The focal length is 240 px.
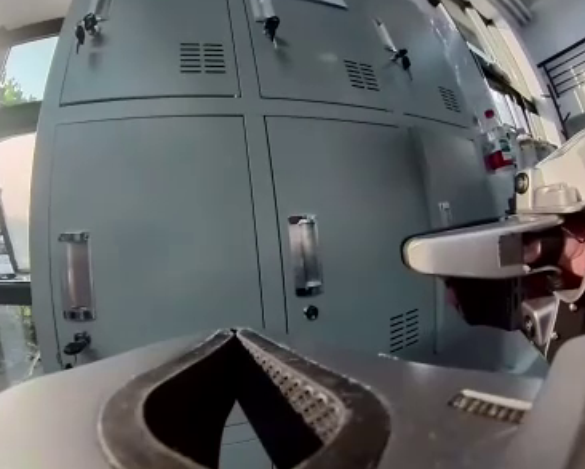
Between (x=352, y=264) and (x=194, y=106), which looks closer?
(x=194, y=106)

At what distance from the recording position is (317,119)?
0.352 meters

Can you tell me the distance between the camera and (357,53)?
0.409 meters

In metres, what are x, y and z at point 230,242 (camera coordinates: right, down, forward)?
(-0.074, 0.010, 0.286)

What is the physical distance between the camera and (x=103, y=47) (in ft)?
0.715

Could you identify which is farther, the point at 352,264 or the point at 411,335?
the point at 411,335

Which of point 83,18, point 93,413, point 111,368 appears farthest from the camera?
point 83,18

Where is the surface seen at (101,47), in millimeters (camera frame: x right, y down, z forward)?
(-260, -276, 217)

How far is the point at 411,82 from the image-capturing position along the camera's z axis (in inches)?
18.35

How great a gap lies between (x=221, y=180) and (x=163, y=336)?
0.204 metres

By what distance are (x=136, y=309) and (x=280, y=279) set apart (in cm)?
18.0

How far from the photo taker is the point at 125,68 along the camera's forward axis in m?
0.234

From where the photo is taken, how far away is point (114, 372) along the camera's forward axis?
0.054m

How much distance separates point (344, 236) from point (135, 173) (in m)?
0.293

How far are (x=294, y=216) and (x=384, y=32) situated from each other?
50.3cm

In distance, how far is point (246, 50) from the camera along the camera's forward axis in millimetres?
313

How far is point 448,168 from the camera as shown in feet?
1.539

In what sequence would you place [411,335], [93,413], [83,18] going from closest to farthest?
1. [93,413]
2. [83,18]
3. [411,335]

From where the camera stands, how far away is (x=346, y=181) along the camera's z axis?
1.191 feet

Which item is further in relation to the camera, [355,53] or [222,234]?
[355,53]

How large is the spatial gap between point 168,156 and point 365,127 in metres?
0.316

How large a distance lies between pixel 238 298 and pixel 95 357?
0.191m

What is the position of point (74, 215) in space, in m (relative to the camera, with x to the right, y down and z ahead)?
(-0.249, -0.019, 0.205)
